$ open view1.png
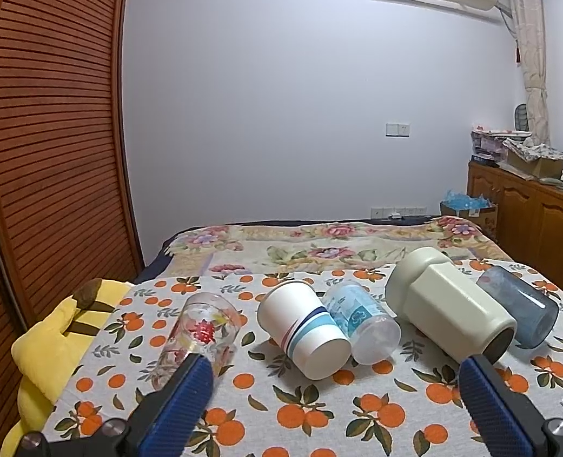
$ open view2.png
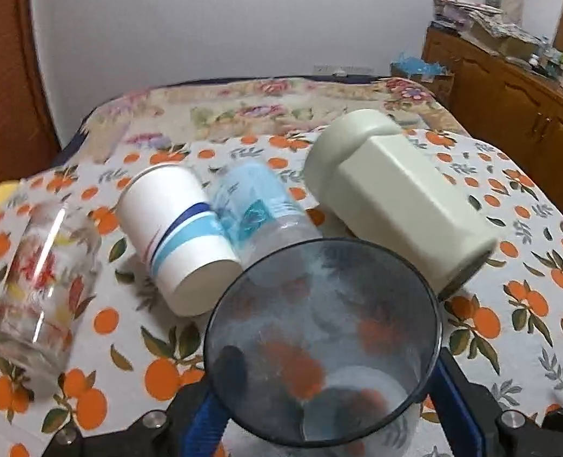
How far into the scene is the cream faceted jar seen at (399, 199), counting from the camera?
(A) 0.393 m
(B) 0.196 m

(B)

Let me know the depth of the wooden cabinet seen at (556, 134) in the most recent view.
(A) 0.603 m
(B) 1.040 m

(B)

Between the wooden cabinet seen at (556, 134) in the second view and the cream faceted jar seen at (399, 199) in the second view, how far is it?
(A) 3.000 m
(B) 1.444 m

(B)

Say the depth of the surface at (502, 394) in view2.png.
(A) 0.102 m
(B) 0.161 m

(B)

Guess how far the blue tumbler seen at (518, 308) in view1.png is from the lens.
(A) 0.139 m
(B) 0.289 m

(B)

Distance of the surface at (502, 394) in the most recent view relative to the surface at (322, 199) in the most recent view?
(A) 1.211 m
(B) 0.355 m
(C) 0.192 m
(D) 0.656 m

(C)

